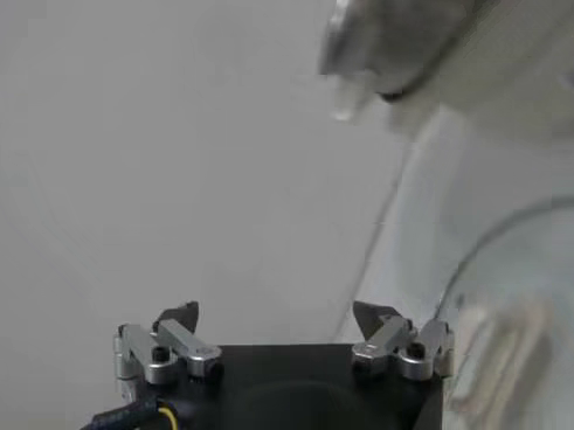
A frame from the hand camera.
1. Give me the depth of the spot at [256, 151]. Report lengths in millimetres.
around 672 millimetres
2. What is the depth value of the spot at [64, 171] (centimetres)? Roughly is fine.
around 65 centimetres
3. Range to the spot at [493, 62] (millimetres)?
around 298 millimetres
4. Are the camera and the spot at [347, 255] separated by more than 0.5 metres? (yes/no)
yes
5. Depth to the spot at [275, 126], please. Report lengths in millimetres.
around 667 millimetres
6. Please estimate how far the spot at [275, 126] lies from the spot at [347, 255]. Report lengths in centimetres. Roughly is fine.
around 27 centimetres
